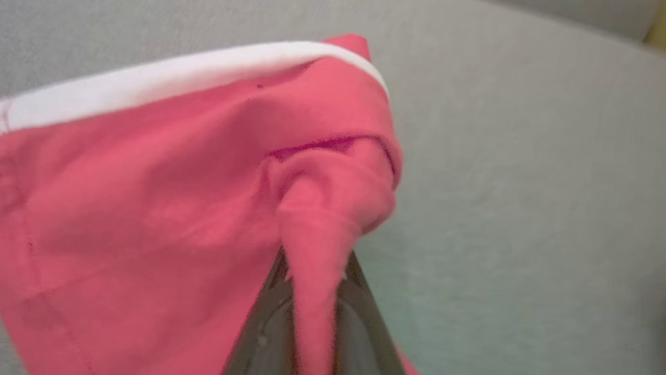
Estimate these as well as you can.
> Tell me how much more distant the point at <594, 78> is than the garment at <143, 208>.
Around 4.9 inches deeper.
> Which of the two, the point at <394, 50> or the point at <617, 353>, is further from the camera?
I'd go with the point at <394, 50>.
> From the camera's point of view, which is nearer: the point at <405, 8> or the point at <601, 20>?
Pretty sure it's the point at <405, 8>.
> depth from camera for the point at <480, 373>
Maybe 6.4 inches.
> From where this photo was taken, how far away is the point at <446, 347>?
Roughly 6.5 inches from the viewpoint.
> How far apart are the garment at <143, 208> and the point at <617, 353> in real space, point to point?
9.7 inches
